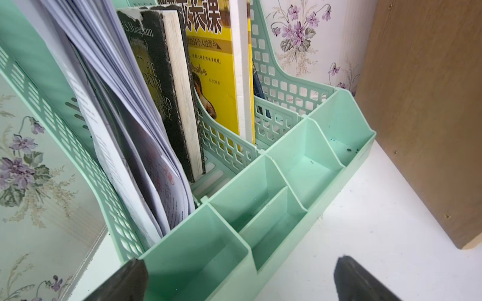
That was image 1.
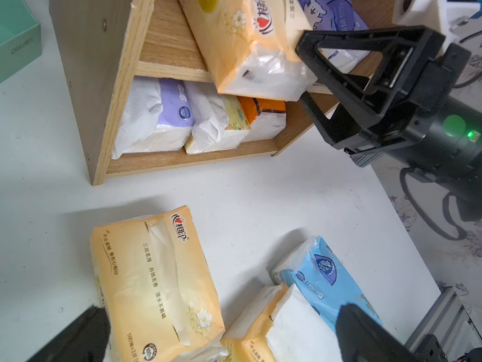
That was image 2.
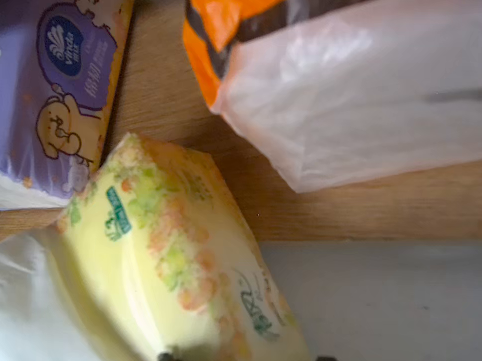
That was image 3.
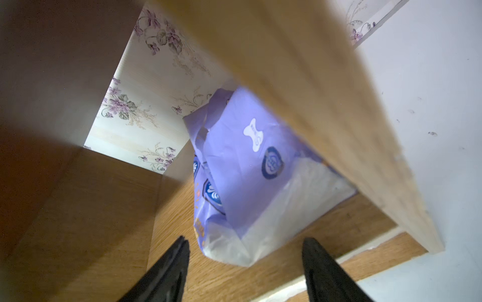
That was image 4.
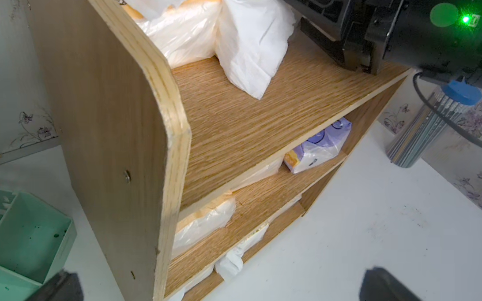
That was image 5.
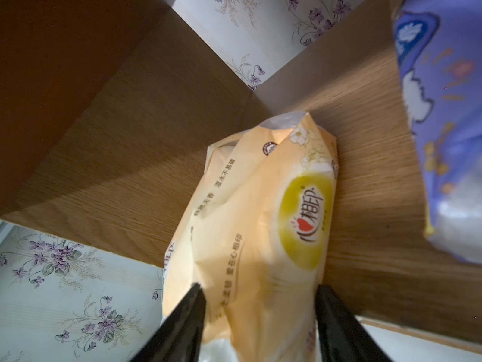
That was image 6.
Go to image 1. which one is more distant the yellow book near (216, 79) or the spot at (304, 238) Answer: The yellow book near (216, 79).
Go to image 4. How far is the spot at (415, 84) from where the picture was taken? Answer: 0.24 m.
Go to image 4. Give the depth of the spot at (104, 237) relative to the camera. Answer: 0.24 m.
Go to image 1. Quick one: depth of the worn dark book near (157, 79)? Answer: 0.26 m.
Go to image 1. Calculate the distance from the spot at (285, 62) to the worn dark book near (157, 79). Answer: 0.30 m.
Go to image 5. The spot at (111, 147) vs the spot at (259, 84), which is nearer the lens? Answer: The spot at (111, 147).
